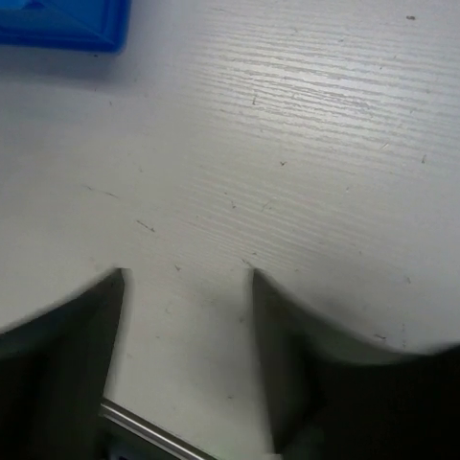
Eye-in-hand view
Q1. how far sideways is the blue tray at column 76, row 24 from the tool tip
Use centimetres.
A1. 6.9 cm left

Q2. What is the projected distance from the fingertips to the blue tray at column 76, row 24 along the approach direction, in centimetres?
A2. 15.0 cm

